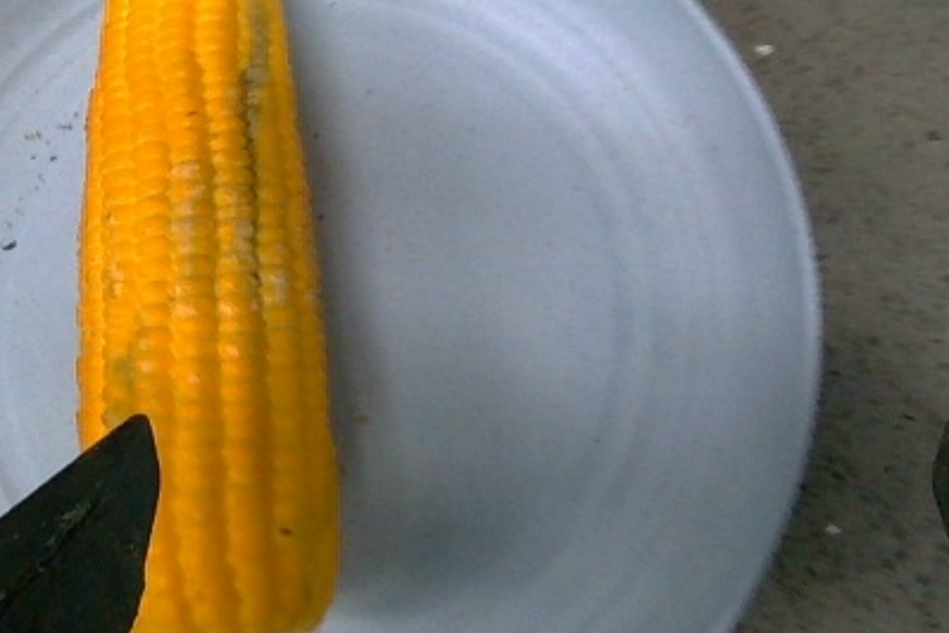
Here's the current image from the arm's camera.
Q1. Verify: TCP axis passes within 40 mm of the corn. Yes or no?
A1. no

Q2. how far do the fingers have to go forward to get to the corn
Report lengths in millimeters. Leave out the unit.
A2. 73

